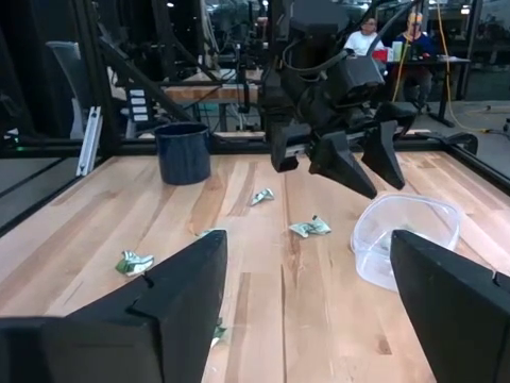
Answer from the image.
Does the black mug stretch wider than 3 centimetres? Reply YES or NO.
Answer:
YES.
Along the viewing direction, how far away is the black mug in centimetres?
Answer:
Around 58.1 centimetres.
